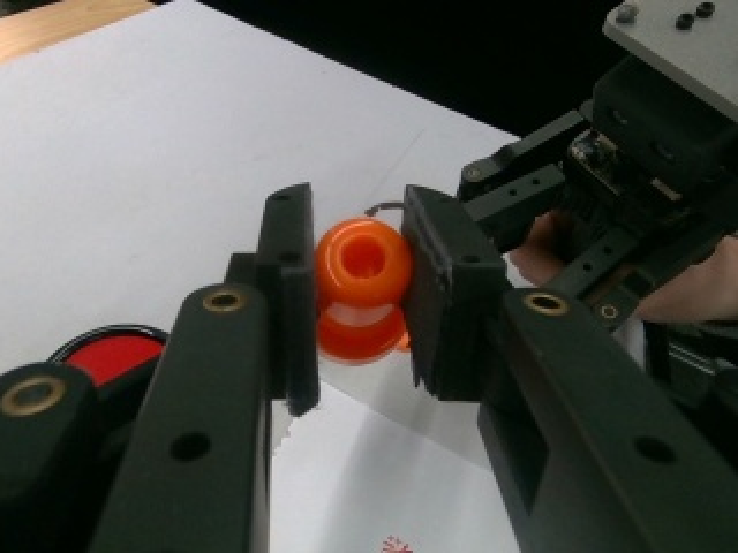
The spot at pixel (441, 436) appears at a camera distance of 241mm.
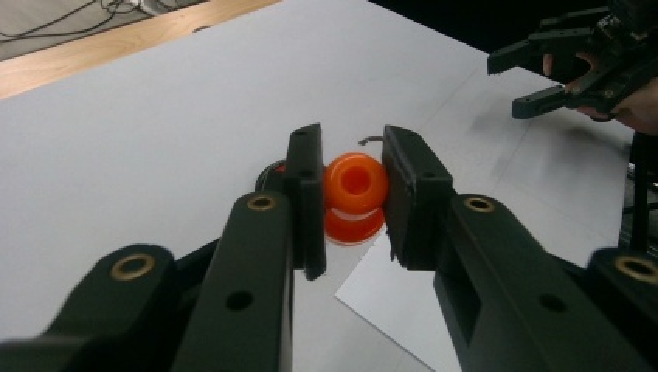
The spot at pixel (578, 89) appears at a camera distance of 282mm.
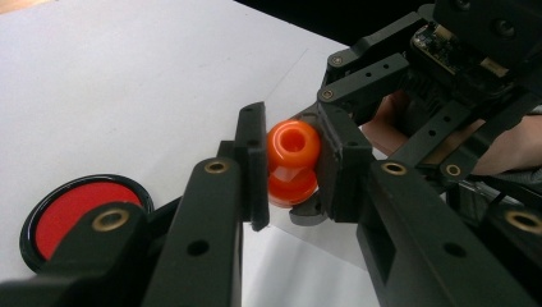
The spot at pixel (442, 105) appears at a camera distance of 132mm.
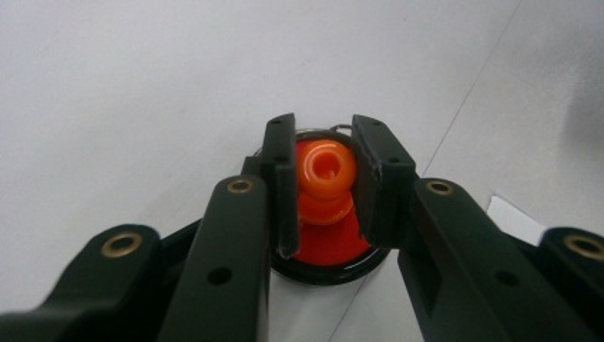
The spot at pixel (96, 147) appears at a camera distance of 136mm.
